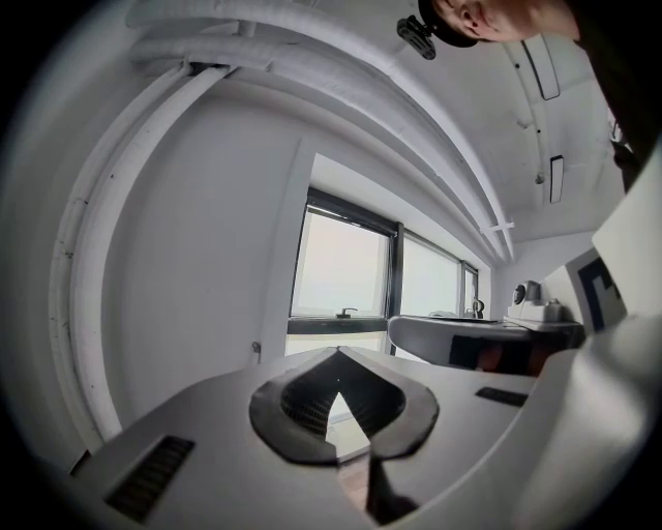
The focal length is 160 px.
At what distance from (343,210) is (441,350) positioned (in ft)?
3.552

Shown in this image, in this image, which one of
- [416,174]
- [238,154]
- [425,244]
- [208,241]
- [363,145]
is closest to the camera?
[208,241]

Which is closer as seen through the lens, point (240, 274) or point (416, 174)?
point (240, 274)

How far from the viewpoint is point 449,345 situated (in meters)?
0.085

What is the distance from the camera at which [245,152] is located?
0.538 meters

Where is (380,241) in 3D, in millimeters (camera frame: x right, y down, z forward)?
(399, -212, 1281)

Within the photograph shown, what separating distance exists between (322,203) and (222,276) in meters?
0.756

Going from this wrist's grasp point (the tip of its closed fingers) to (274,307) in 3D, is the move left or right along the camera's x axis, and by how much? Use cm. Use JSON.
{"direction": "left", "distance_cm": 22.5}

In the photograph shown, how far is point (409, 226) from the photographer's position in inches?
52.85

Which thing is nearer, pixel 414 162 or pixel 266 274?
pixel 266 274

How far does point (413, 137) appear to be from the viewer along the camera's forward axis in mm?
649

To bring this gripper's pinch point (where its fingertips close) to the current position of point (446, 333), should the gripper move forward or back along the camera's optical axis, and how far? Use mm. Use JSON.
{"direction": "back", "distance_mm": 21}

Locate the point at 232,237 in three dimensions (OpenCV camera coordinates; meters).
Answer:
(-0.366, -0.107, 0.509)

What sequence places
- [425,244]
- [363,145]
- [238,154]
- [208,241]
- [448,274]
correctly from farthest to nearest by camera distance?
[448,274], [425,244], [363,145], [238,154], [208,241]

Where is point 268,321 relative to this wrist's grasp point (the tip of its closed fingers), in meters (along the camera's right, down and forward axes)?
(-0.246, 0.149, 0.429)

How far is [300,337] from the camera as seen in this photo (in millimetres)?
906

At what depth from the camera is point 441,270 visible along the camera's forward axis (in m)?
1.745

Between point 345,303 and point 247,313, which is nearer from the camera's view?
point 247,313

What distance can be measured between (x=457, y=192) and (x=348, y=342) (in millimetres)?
1438

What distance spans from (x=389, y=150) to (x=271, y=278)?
1012 millimetres

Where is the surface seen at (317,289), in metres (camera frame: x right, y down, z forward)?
(-0.102, 0.146, 1.002)

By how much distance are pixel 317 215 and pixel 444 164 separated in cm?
91.9

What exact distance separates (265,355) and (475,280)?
3.368 m

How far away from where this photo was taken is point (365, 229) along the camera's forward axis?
3.866 feet

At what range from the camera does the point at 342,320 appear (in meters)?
1.002

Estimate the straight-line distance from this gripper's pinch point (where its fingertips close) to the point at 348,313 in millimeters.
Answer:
1010

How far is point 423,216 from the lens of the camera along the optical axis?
1.123 m
